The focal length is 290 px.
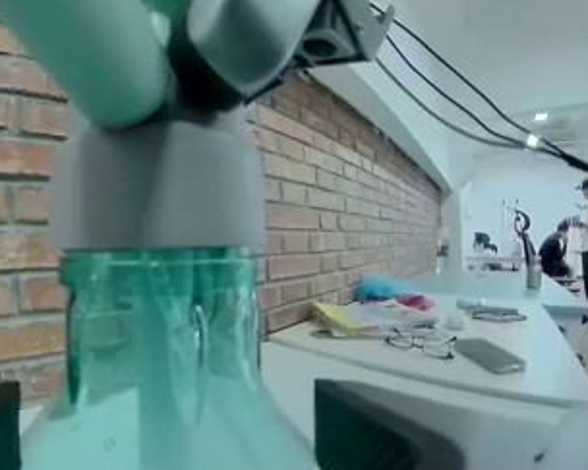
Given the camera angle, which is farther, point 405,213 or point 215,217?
point 405,213

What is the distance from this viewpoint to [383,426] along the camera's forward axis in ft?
0.285

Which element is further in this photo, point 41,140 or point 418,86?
point 418,86

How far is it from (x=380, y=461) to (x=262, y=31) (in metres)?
0.125

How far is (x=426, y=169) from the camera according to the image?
202.3cm

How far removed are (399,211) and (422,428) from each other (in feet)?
5.299

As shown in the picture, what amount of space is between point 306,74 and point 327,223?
0.436 m

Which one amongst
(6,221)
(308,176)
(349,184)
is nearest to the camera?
(6,221)

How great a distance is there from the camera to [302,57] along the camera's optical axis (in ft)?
0.526

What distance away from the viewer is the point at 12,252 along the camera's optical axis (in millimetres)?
233

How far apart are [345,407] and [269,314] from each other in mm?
564

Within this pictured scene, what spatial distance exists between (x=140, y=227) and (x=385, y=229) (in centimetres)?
140.1

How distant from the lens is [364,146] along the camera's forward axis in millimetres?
1203

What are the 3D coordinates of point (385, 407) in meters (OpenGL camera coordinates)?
(0.034, -0.057, -0.096)

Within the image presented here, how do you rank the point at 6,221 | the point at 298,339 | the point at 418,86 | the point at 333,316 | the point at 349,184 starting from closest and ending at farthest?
the point at 6,221 → the point at 298,339 → the point at 333,316 → the point at 349,184 → the point at 418,86

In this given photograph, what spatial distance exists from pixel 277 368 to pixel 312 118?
26.57 inches

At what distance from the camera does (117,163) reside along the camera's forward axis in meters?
0.056

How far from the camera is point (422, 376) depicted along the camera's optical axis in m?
0.468

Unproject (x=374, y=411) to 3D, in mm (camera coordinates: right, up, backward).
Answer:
(30, -57, -95)

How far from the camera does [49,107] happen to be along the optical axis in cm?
27.4

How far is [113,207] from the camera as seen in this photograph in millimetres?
56

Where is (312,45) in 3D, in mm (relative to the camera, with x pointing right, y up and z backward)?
(16, 100, -148)

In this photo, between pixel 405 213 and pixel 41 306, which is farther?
pixel 405 213
